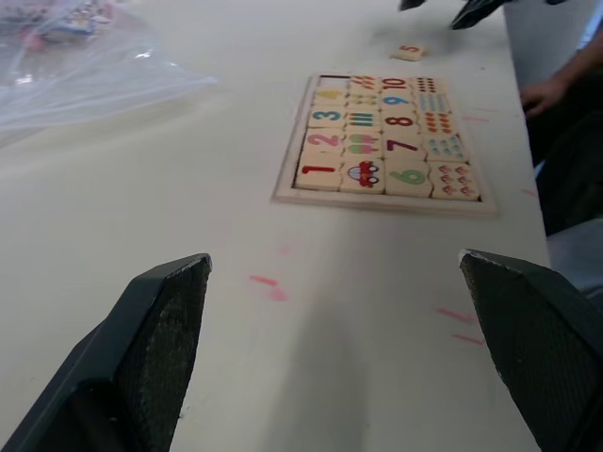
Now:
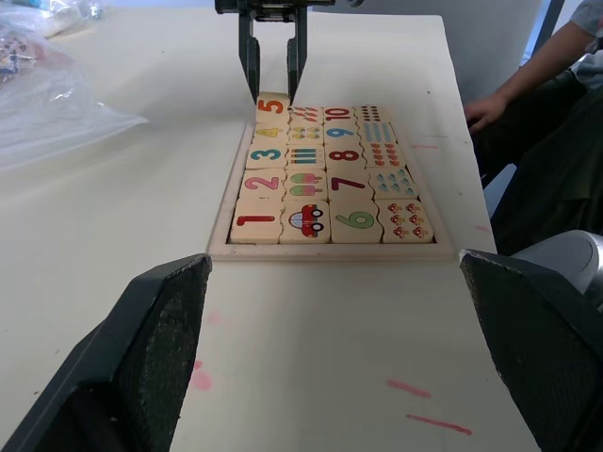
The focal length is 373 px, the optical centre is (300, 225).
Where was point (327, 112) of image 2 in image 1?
[384, 81]
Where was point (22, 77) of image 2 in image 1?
[103, 38]
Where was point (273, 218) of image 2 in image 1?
[334, 170]
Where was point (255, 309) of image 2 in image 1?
[318, 242]
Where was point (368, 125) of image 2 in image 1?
[424, 96]
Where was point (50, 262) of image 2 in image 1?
[142, 192]
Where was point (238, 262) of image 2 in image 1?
[302, 204]
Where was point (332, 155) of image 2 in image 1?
[387, 120]
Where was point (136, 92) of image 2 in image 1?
[203, 55]
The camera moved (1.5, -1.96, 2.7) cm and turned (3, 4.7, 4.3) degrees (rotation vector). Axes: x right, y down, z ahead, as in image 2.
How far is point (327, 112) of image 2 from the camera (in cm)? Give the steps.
Match in image 1: (384, 81)
Lens distortion: small
With the camera's turn undone = (384, 81) rotated by (-3, -4.7, -4.3) degrees = (341, 100)
Disparity in x = 341 - 327 = 14 px
Pixels from centre = 341 - 300 = 41 px
Depth = (focal length * move right - pixels from centre * move ahead) / disparity = (373 * 1.5 - 41 * 2.7) / 14 = (559.5 - 110.7) / 14 = 448.8 / 14 = 32.1 cm
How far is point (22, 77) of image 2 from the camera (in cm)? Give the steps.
Match in image 1: (103, 38)
Lens distortion: small
With the camera's turn undone = (103, 38) rotated by (-3, -4.7, -4.3) degrees = (54, 70)
Disparity in x = 54 - 22 = 32 px
Pixels from centre = 54 - 300 = -246 px
Depth = (focal length * move right - pixels from centre * move ahead) / disparity = (373 * 1.5 - (-246) * 2.7) / 32 = (559.5 - (-664.2)) / 32 = 1223.7 / 32 = 38.2 cm
